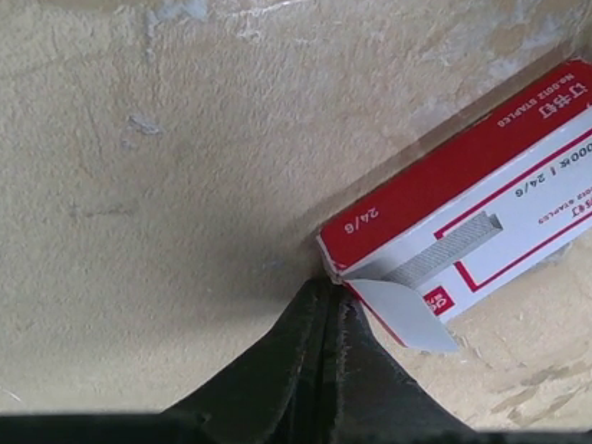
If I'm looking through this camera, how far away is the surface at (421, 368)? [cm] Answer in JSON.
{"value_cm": 19}

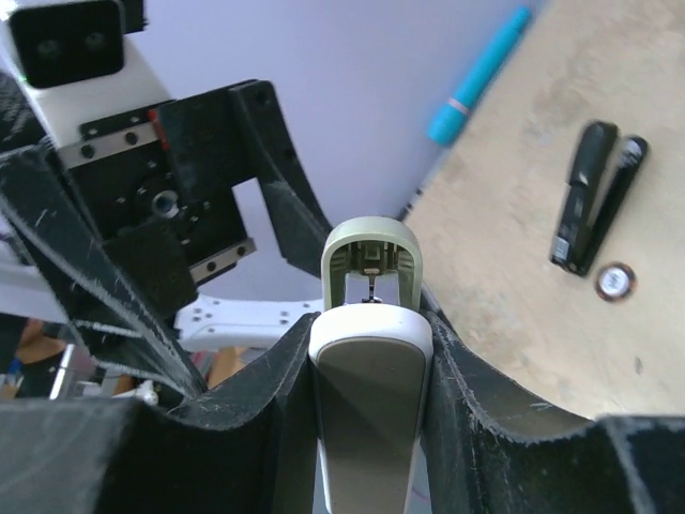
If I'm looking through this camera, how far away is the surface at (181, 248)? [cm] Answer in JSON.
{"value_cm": 24}

